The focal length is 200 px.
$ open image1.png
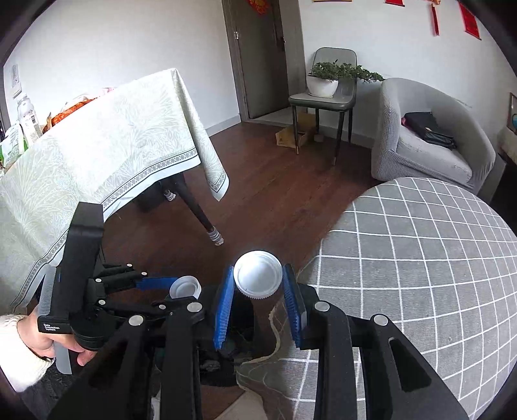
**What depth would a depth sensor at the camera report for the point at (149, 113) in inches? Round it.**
In this image, the depth of the point at (149, 113) is roughly 15 inches.

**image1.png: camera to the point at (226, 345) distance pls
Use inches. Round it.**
In camera coordinates, the point at (226, 345) has a depth of 20 inches.

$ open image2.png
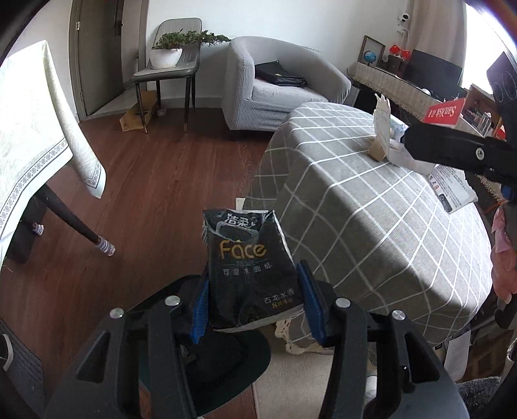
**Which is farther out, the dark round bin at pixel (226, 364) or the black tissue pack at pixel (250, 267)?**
Comparing the dark round bin at pixel (226, 364) with the black tissue pack at pixel (250, 267), the object at greater depth is the dark round bin.

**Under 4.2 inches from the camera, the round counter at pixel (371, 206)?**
No.

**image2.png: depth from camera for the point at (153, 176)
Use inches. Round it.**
From the lens, the point at (153, 176) is about 34 inches away.

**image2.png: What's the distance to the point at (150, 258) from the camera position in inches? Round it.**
The estimated depth of the point at (150, 258) from the camera is 24 inches.

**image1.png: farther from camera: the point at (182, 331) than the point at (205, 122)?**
No.

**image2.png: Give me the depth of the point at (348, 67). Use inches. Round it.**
From the lens, the point at (348, 67) is about 49 inches away.

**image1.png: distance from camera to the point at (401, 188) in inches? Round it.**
The camera's distance to the point at (401, 188) comes out to 9 inches.

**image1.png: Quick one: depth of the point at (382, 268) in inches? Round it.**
The range from the camera to the point at (382, 268) is 6 inches.

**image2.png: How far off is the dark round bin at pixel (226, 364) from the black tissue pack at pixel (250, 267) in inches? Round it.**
The black tissue pack at pixel (250, 267) and the dark round bin at pixel (226, 364) sit about 20 inches from each other.

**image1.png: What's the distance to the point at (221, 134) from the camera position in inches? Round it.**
The point at (221, 134) lies at roughly 76 inches from the camera.

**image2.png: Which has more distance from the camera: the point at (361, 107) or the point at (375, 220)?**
Between the point at (375, 220) and the point at (361, 107), the greater distance from the camera belongs to the point at (361, 107).

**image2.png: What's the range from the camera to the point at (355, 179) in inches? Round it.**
The distance from the camera to the point at (355, 179) is 7 inches.

